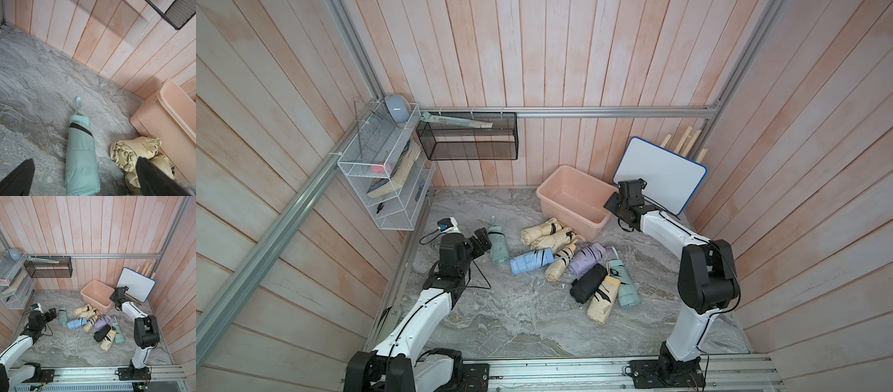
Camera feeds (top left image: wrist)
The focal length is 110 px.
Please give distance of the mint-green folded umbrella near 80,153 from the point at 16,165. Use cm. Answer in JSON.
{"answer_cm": 12.1}
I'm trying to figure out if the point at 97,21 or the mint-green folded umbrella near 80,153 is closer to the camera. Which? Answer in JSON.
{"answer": "mint-green folded umbrella near 80,153"}
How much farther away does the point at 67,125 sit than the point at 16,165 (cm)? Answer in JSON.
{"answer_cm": 9.7}
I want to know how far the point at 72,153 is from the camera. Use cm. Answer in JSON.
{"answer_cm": 22.0}
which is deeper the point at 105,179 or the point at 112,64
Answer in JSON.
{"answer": "point at 112,64"}
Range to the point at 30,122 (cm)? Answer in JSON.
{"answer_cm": 23.3}
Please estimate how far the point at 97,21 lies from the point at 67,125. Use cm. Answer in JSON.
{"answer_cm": 33.0}
